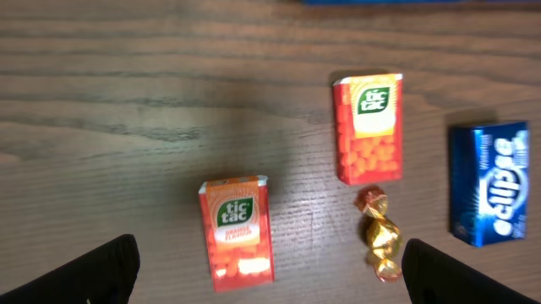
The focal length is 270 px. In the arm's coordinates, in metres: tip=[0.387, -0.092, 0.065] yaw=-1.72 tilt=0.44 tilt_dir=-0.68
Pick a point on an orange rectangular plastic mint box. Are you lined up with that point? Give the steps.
Orange rectangular plastic mint box: pixel (237, 232)
Spot straight below the gripper: (246, 206)
Error right in the picture ≈ -0.005 m
Error up in the picture ≈ -0.016 m
Picture right, in the arm's axes = (cos(yaw), sin(yaw)) = (cos(-1.72), sin(-1.72)) = (-0.149, -0.989)
Picture up, in the arm's axes = (-sin(yaw), cos(yaw)) = (0.989, -0.149)
Move = error right × picture right + error up × picture up = -0.005 × (-0.149, -0.989) + (-0.016) × (0.989, -0.149) = (-0.015, 0.007) m
Target = tip + move = (0.387, -0.092) + (-0.015, 0.007) = (0.372, -0.085) m
Length of the move = √((-0.015)² + 0.007²) = 0.017 m
Lined up (within 0.02 m)? 0.017 < 0.02, so yes
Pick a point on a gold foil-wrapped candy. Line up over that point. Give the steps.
Gold foil-wrapped candy: pixel (379, 236)
Spot straight below the gripper: (246, 206)
Error right in the picture ≈ 0.084 m
Error up in the picture ≈ -0.023 m
Picture right, in the arm's axes = (cos(yaw), sin(yaw)) = (cos(-1.72), sin(-1.72)) = (-0.149, -0.989)
Picture up, in the arm's axes = (-sin(yaw), cos(yaw)) = (0.989, -0.149)
Move = error right × picture right + error up × picture up = 0.084 × (-0.149, -0.989) + (-0.023) × (0.989, -0.149) = (-0.035, -0.080) m
Target = tip + move = (0.387, -0.092) + (-0.035, -0.080) = (0.352, -0.172) m
Length of the move = √((-0.035)² + (-0.080)²) = 0.087 m
Lined up before the move (within 0.02 m)? 0.087 ≥ 0.02, so no
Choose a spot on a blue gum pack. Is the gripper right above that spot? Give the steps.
Blue gum pack: pixel (489, 181)
Spot straight below the gripper: (246, 206)
Error right in the picture ≈ 0.151 m
Error up in the picture ≈ 0.014 m
Picture right, in the arm's axes = (cos(yaw), sin(yaw)) = (cos(-1.72), sin(-1.72)) = (-0.149, -0.989)
Picture up, in the arm's axes = (-sin(yaw), cos(yaw)) = (0.989, -0.149)
Move = error right × picture right + error up × picture up = 0.151 × (-0.149, -0.989) + 0.014 × (0.989, -0.149) = (-0.009, -0.151) m
Target = tip + move = (0.387, -0.092) + (-0.009, -0.151) = (0.378, -0.243) m
Length of the move = √((-0.009)² + (-0.151)²) = 0.151 m
Lined up (within 0.02 m)? 0.151 ≥ 0.02, so no
